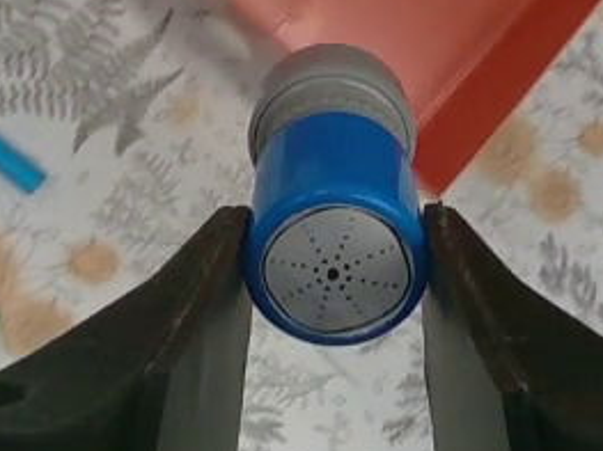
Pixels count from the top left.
What's the length of the vector from the surface at [445, 106] to the surface at [104, 8]? Reply in plain English.
Answer:
The direct distance between the surface at [445, 106] and the surface at [104, 8] works out to 16.2 cm.
In this picture, how far from the camera is the surface at [358, 204]? Reply in plain English.
Answer:
The scene depth at the surface at [358, 204] is 12.6 cm.
Estimate depth: the surface at [590, 232]. Reply in plain English.
Answer:
Looking through the camera, the surface at [590, 232] is about 47.9 cm away.
Can you measure the surface at [590, 232] to the surface at [186, 369]? Reply in plain English.
Answer:
The straight-line distance between the surface at [590, 232] and the surface at [186, 369] is 42.8 cm.
Does the gap between the lens and the surface at [315, 296] exceed 8.1 cm?
Answer:
Yes
Depth ordering question: the surface at [445, 106] in front of the surface at [186, 369] relative to the camera?
Answer:
No
Distance from the surface at [358, 204] to the surface at [315, 296]? Reply in plain English.
Answer:
Going straight from the surface at [315, 296] to the surface at [358, 204] covers 1.5 cm.
From this vantage point, how far off is the surface at [374, 115]? Reply in plain English.
Answer:
The estimated depth of the surface at [374, 115] from the camera is 15.8 cm.
